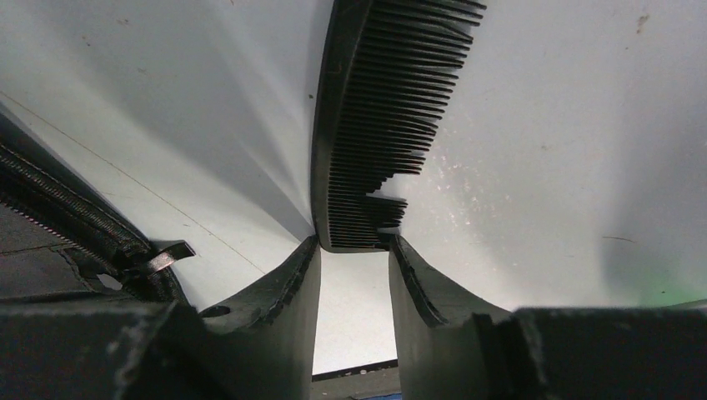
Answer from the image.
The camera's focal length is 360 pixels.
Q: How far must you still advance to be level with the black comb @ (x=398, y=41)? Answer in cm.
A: about 0.6 cm
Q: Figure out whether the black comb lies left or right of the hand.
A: right
